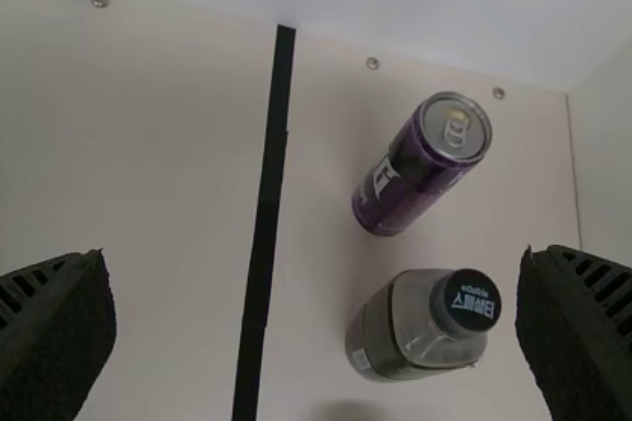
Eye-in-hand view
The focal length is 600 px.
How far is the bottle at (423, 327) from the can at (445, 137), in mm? Approximately 129 mm
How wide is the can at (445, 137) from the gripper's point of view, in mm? Approximately 54 mm
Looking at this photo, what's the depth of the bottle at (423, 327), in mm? Approximately 365 mm
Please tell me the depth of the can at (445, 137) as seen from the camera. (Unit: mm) Approximately 403 mm
